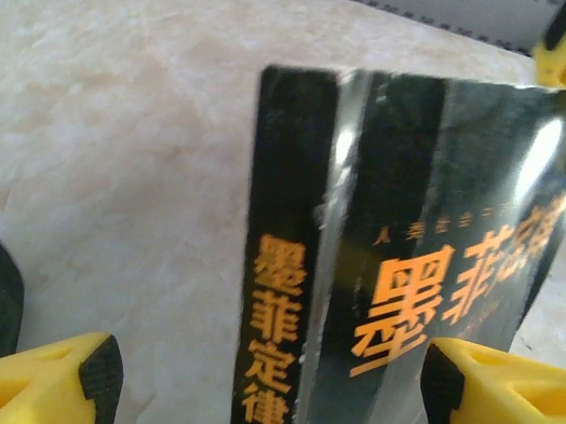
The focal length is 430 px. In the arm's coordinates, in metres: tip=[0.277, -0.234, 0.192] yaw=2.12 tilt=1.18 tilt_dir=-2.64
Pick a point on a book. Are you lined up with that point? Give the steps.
Book: at (413, 199)
Spot straight below the gripper: (271, 358)
Gap right in the picture ≈ 0.020 m
Gap up in the picture ≈ 0.015 m
Picture right, in the arm's axes = (cos(yaw), sin(yaw)) = (cos(2.12), sin(2.12)) = (-0.522, 0.853)
Picture up, in the arm's axes = (-sin(yaw), cos(yaw)) = (-0.853, -0.522)
Move = gap right × picture right + gap up × picture up = 0.020 × (-0.522, 0.853) + 0.015 × (-0.853, -0.522) = (-0.023, 0.009) m
Goal = tip + move = (0.277, -0.234) + (-0.023, 0.009) = (0.254, -0.225) m
Distance to move = √((-0.023)² + 0.009²) = 0.025 m
Lined up (within 0.02 m)? 0.025 ≥ 0.02, so no
